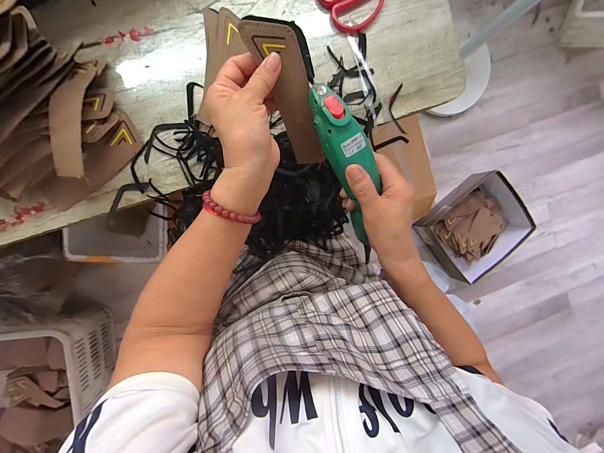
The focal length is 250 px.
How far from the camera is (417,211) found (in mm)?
936

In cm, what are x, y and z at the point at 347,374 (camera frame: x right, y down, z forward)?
(3.3, 10.7, 18.3)

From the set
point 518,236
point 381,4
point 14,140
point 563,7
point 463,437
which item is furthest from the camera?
point 563,7

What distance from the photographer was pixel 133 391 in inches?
7.26

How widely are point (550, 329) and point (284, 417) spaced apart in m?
1.458

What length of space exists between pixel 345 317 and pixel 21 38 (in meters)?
0.427

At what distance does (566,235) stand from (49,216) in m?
1.636

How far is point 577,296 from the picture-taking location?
3.557ft

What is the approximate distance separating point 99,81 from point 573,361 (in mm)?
1850

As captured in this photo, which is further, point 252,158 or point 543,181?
point 543,181

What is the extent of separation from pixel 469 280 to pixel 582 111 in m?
0.892

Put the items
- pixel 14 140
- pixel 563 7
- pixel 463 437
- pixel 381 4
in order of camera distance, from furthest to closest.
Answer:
pixel 563 7, pixel 381 4, pixel 14 140, pixel 463 437

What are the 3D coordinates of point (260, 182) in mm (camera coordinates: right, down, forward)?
(-41, -44, 250)

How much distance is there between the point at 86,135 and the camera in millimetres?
309

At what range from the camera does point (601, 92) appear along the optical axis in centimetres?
104.8

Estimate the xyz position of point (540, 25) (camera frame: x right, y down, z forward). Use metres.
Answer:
(0.969, -0.816, 1.028)

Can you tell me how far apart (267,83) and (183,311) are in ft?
0.783

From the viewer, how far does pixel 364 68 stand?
0.386 meters

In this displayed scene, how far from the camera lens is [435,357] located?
9.00 inches

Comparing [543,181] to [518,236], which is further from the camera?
[543,181]

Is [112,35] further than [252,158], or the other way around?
[112,35]

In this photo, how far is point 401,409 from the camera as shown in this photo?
7.92 inches

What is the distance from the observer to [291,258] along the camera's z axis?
38.0 centimetres
